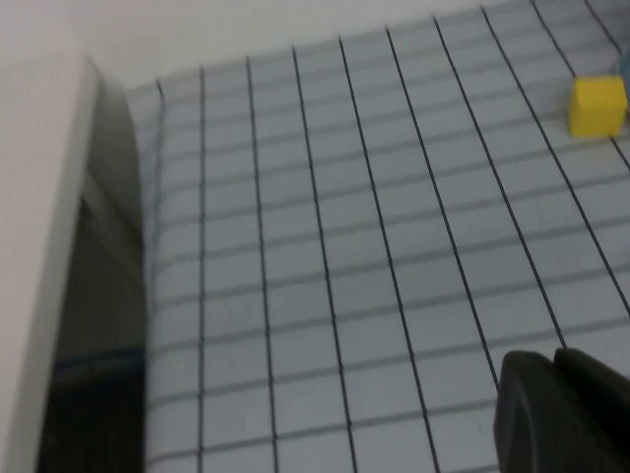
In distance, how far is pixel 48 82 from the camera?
60.2 cm

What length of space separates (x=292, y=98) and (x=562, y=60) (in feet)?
0.86

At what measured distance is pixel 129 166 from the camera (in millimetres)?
758

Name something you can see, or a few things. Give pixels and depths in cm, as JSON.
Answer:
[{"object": "yellow block", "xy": [598, 105], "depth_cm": 49.0}]

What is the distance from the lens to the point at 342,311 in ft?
1.46

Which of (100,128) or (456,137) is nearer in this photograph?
(456,137)

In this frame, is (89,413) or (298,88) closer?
(298,88)

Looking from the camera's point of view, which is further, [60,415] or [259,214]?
[60,415]

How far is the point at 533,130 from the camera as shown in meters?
0.53

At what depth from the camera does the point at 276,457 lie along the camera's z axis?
38.5cm

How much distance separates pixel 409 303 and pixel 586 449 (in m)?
0.36

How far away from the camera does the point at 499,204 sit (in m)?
0.48

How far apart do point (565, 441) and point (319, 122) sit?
520 mm

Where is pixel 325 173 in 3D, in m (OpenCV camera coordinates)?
(0.007, -0.062, 0.536)

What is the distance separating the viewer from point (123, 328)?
1.04 m

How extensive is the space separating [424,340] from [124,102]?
1.498 ft

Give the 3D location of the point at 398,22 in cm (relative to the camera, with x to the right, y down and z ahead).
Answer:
(8.6, -23.7, 64.8)

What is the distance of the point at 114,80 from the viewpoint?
0.66 metres
